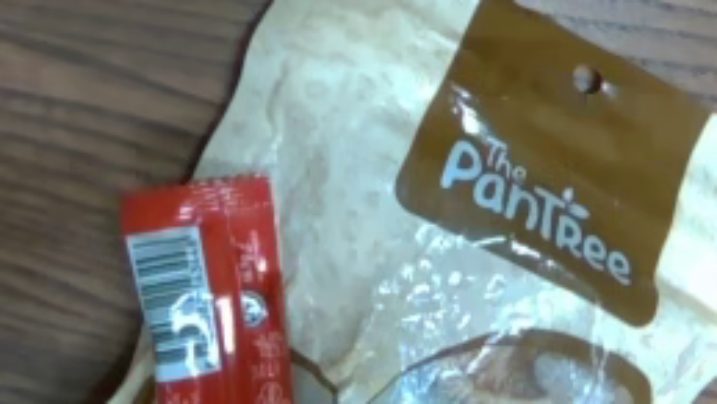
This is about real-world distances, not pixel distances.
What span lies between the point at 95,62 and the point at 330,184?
2.59 inches

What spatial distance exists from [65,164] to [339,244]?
0.071m

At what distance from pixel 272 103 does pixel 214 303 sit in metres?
0.046

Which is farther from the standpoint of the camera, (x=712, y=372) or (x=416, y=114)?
(x=712, y=372)

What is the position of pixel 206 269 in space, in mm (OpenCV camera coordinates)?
(-33, 15, 202)

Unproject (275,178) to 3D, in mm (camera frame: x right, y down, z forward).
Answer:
(-19, -6, 207)

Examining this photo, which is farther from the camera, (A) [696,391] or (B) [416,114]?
(A) [696,391]

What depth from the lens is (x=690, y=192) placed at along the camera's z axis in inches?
8.88

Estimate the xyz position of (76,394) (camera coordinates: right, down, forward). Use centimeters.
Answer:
(-6.8, 4.6, 22.7)

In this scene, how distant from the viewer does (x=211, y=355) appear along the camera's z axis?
200mm

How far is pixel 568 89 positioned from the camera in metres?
0.221

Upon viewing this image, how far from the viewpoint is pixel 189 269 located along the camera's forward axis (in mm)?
201

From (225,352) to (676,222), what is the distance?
0.114 meters

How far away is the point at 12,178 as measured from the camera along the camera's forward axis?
21.9 centimetres

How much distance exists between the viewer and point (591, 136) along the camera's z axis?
0.219 metres

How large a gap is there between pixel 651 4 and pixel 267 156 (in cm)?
10.8

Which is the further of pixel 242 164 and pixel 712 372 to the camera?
pixel 712 372

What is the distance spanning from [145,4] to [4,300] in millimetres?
79

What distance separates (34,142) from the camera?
21.9 centimetres

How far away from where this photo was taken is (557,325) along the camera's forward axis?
208 millimetres

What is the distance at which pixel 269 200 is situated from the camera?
0.672ft
